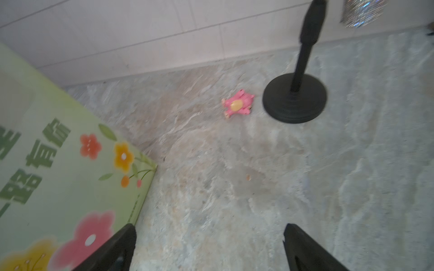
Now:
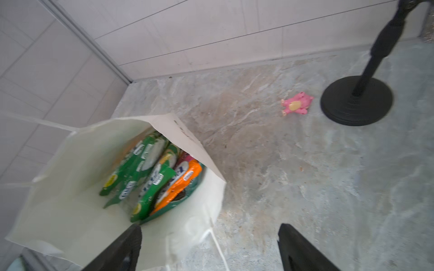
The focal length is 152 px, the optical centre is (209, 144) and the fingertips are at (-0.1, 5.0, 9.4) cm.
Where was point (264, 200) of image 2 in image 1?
[209, 223]
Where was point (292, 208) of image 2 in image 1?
[241, 229]
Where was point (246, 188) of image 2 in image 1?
[187, 211]
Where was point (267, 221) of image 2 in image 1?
[213, 252]
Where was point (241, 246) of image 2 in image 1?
out of view
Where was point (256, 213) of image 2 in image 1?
[199, 243]
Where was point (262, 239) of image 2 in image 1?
out of view
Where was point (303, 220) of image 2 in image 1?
[254, 244]
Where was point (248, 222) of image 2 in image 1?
[190, 258]
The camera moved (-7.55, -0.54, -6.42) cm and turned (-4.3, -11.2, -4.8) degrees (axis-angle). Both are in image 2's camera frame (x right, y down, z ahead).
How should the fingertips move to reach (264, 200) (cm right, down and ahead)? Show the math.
Same point in image 1: (209, 223)
Lens distortion: small
Corrected for the turn = (209, 223) rotated by (4.3, 11.2, 4.8) degrees = (232, 211)
Shift in x = 232 - 264 = -32 px
Pixels from centre = 232 - 209 = 23 px
Depth = (focal length × move right - pixels from centre × move ahead) / shift = (152 × (-7.55) - 23 × (-6.42)) / (-32) = (-1147.6 - (-147.66)) / (-32) = -999.94 / (-32) = 31.2 cm
Right of the camera ≈ 11.3 cm
Down from the camera ≈ 10.6 cm
From the fingertips = (right, down, depth) - fingertips = (11.3, 10.6, 31.2) - (-0.1, 5.0, 9.4) = (11.4, 5.6, 21.8) cm
Would the fingertips close on that exact spot? no
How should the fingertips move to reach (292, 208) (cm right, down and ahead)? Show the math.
Same point in image 1: (241, 229)
Lens distortion: small
Corrected for the turn = (241, 229) rotated by (4.3, 11.2, 4.8) degrees = (265, 223)
Shift in x = 265 - 292 = -27 px
Pixels from centre = 265 - 209 = 56 px
Depth = (focal length × move right - pixels from centre × move ahead) / shift = (152 × (-7.55) - 56 × (-6.42)) / (-27) = (-1147.6 - (-359.52)) / (-27) = -788.08 / (-27) = 29.2 cm
Right of the camera ≈ 15.9 cm
Down from the camera ≈ 11.5 cm
From the fingertips = (right, down, depth) - fingertips = (15.9, 11.5, 29.2) - (-0.1, 5.0, 9.4) = (16.0, 6.5, 19.8) cm
Would the fingertips close on that exact spot? no
